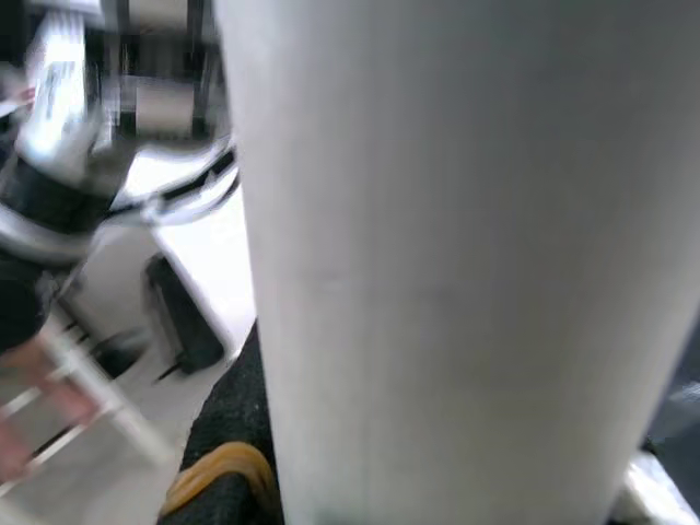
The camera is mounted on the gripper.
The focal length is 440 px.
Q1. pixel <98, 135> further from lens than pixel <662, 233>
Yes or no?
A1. yes

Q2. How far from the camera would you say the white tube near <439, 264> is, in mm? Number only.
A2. 51

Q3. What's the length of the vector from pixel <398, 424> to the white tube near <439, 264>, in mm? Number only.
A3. 23

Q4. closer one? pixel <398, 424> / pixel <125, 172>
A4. pixel <398, 424>

